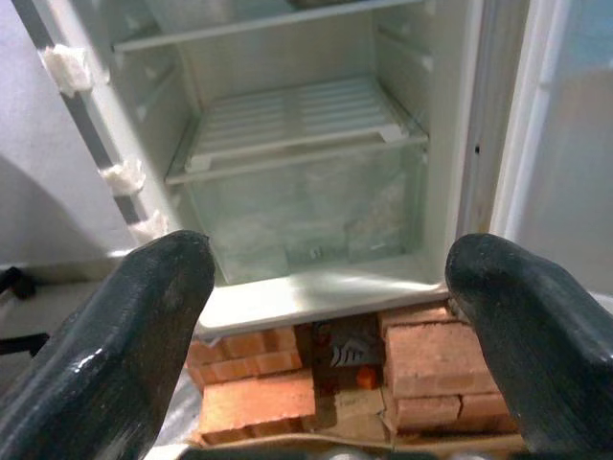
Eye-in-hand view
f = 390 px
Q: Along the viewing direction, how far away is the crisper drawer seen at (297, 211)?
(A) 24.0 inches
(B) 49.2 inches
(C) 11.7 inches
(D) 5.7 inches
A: A
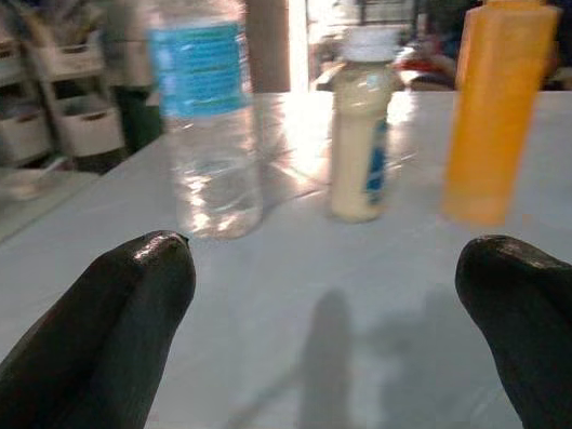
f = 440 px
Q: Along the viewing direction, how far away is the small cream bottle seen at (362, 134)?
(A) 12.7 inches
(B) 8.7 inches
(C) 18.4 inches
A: A
